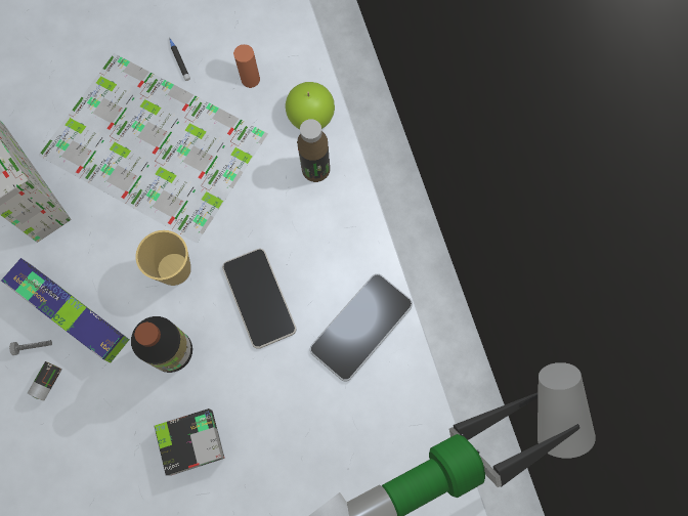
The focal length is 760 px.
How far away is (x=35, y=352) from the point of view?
1115mm

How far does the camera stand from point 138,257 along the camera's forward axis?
1077mm

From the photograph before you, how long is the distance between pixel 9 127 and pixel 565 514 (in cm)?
128.4

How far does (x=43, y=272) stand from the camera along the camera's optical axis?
1.149 metres

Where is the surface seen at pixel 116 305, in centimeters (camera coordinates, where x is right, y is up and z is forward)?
(-33.9, -7.1, 113.3)

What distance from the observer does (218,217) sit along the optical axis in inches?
46.04

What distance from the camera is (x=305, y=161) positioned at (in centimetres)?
111.3

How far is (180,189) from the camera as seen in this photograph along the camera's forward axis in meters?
1.183

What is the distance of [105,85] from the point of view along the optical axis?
123.7 cm

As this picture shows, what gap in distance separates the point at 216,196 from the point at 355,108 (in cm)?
95.3

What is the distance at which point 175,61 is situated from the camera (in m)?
1.247

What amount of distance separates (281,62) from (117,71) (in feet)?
0.878

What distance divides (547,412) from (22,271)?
760 millimetres

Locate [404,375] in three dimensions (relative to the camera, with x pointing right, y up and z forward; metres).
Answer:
(0.088, -0.170, 1.096)

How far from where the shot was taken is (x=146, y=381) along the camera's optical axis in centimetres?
110.0

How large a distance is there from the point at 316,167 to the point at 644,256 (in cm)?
48.5

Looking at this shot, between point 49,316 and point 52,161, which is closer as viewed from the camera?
point 49,316

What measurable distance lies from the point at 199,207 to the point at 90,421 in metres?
0.352

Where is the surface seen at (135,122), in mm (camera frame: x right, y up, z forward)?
(-333, 217, 1217)
